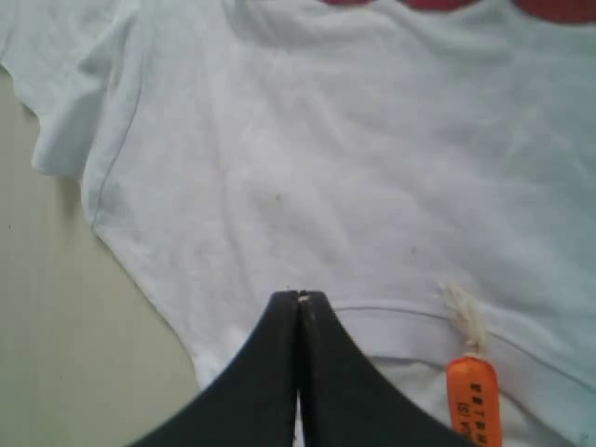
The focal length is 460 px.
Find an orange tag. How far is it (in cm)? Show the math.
Pixel: (472, 386)
Endpoints: (449, 404), (498, 400)
Size in pixels = √((498 - 449)² + (404 - 400)²) = 49 px
Physical size ≈ 1.4 cm
Distance = focal length × physical size / size in pixels = 460 × 1.4 / 49 = 13.1 cm
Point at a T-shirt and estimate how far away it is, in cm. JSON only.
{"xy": [379, 153], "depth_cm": 17.1}
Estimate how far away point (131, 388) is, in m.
0.287
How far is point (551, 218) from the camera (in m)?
0.140
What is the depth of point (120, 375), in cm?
29.3
